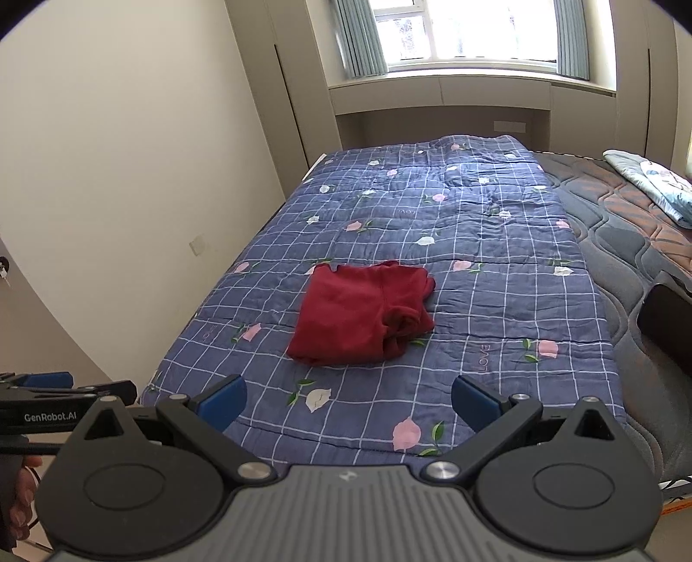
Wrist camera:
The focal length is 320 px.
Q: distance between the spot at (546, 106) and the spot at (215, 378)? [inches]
The distance of the spot at (546, 106) from the spot at (215, 378) is about 81.8 inches.
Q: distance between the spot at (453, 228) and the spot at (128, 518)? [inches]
The distance of the spot at (453, 228) from the spot at (128, 518) is about 34.2 inches.
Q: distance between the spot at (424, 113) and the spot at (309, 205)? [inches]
The distance of the spot at (424, 113) from the spot at (309, 205) is about 61.0 inches.
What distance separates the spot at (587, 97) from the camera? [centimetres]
The camera sees the spot at (587, 97) at a depth of 120.6 centimetres.
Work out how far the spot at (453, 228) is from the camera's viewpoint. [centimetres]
In camera coordinates, the spot at (453, 228) has a depth of 81.3 centimetres.
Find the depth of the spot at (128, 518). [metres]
In camera coordinates, the spot at (128, 518) has a depth of 0.034 metres.
